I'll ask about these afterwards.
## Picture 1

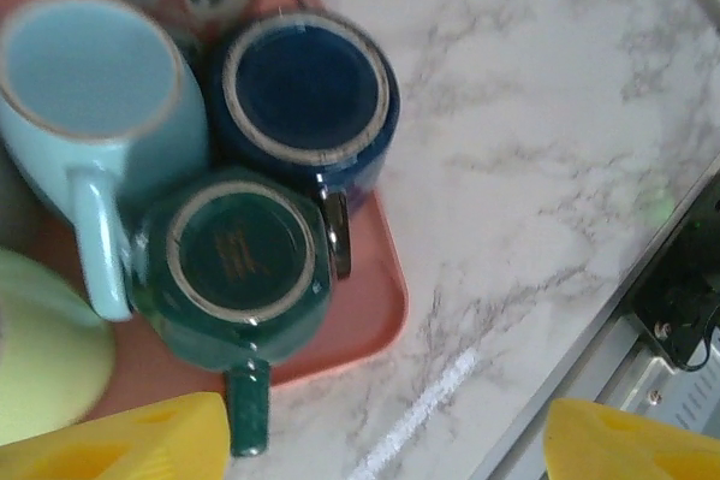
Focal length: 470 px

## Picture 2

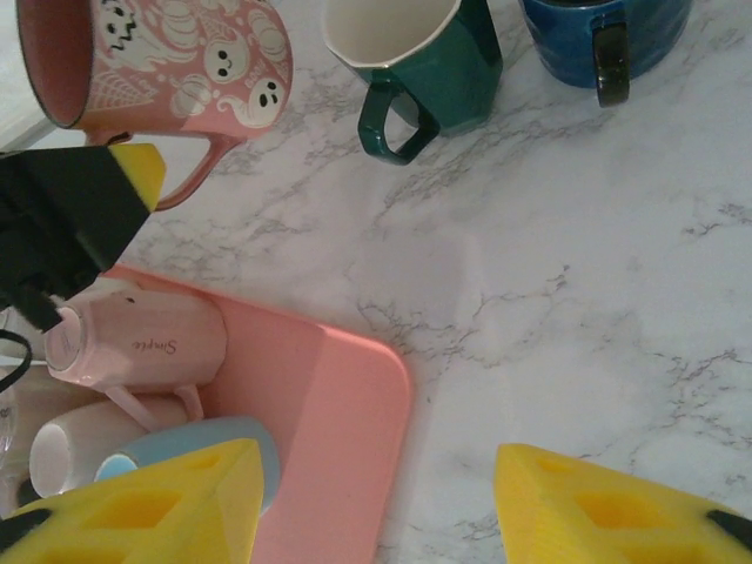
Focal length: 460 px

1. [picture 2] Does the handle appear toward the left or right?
Right
